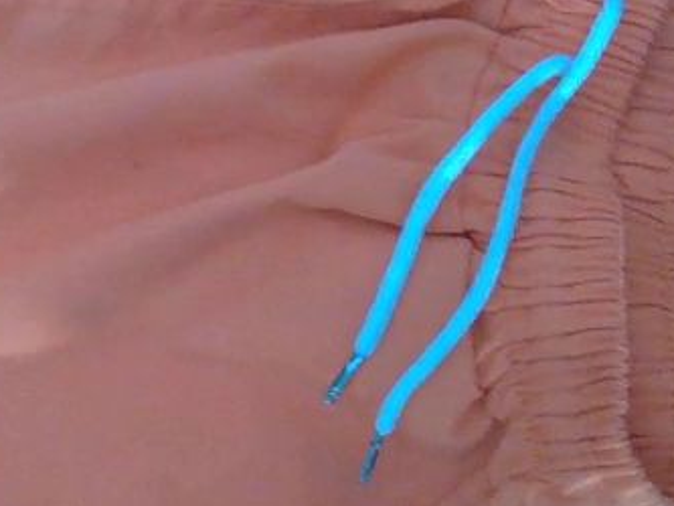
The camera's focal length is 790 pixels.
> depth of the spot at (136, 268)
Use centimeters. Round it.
22 cm
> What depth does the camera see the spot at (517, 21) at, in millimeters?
239 mm
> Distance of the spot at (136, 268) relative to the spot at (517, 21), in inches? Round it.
5 in
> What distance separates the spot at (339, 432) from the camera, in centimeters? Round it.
22 cm
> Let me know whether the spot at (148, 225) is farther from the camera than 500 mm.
no
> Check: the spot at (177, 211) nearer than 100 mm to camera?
no
